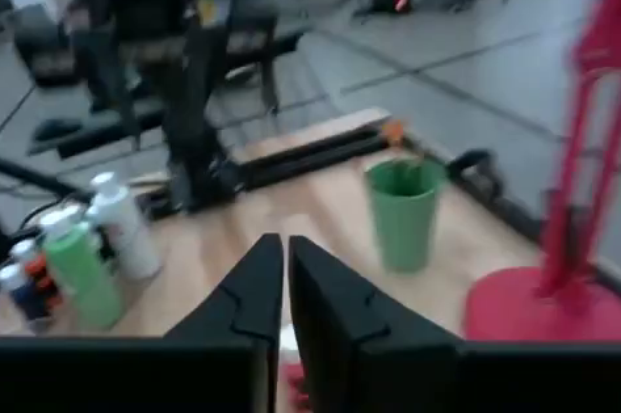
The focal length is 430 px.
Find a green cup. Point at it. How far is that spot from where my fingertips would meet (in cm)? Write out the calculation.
Where the fingertips would meet: at (289, 253), depth ≈ 10.9 cm
Green cup: at (403, 210), depth ≈ 46.6 cm
Ahead = object depth - fingertip depth = 46.6 - 10.9 = 35.7 cm
Right of the fingertips ≈ 16.0 cm
Down from the fingertips ≈ 1.5 cm
Distance = √(ahead² + right² + down²) = √(35.7² + 16.0² + 1.5²) = 39.2 cm
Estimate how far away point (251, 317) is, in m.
0.064
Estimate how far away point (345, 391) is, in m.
0.064
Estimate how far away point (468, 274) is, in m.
0.512
